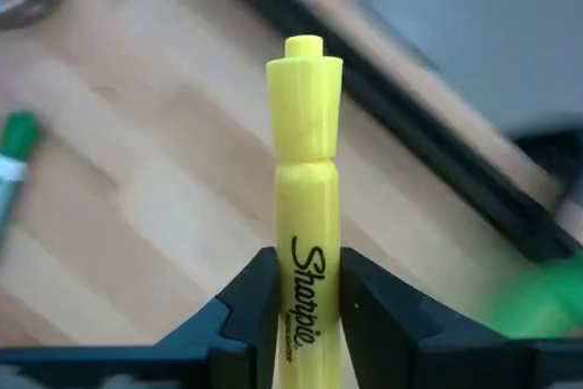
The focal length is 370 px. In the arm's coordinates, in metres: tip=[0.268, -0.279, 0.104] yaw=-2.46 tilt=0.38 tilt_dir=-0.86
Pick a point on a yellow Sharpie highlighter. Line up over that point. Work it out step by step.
Yellow Sharpie highlighter: pixel (305, 172)
Going straight down, the gripper lands at: (314, 267)
Offset right in the image: about -0.004 m
Offset up in the image: about 0.025 m
Image right, in the arm's axes = (cos(yaw), sin(yaw)) = (cos(-2.46), sin(-2.46)) = (-0.777, -0.630)
Image up, in the arm's axes = (-sin(yaw), cos(yaw)) = (0.630, -0.777)
Move = offset right * image right + offset up * image up = -0.004 * (-0.777, -0.630) + 0.025 * (0.630, -0.777) = (0.019, -0.017) m
Target = tip + move = (0.268, -0.279) + (0.019, -0.017) = (0.287, -0.296) m
Length of the move = sqrt(0.019^2 + (-0.017)^2) = 0.025 m
Lined up already (within 0.02 m)? 0.025 >= 0.02, so no
